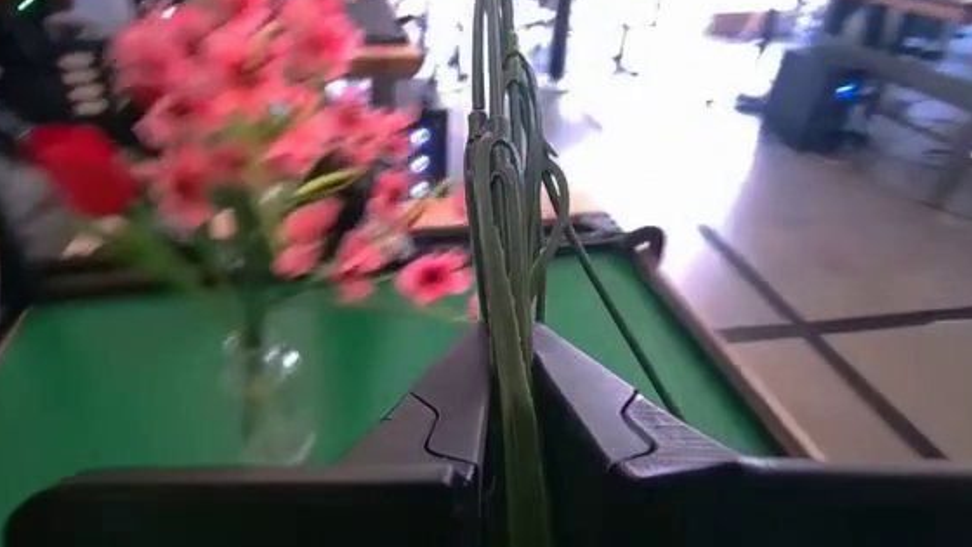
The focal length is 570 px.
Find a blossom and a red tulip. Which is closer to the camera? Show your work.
Blossom: pixel (434, 278), depth ~ 32.4 cm
Red tulip: pixel (72, 148), depth ~ 25.6 cm
Compare the depths: 25.6 < 32.4
Closer: red tulip
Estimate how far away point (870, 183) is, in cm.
302.3
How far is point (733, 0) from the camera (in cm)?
423.5
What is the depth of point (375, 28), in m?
1.72
